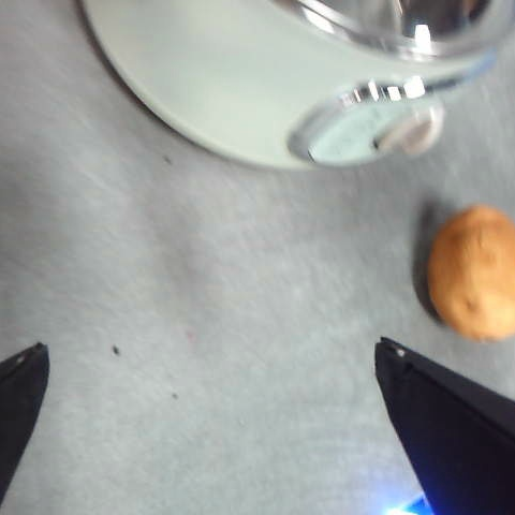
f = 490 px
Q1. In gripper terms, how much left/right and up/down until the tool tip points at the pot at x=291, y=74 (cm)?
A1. That's 3.6 cm to the right and 7.2 cm up.

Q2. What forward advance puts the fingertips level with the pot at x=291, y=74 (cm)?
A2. Approx. 12.5 cm.

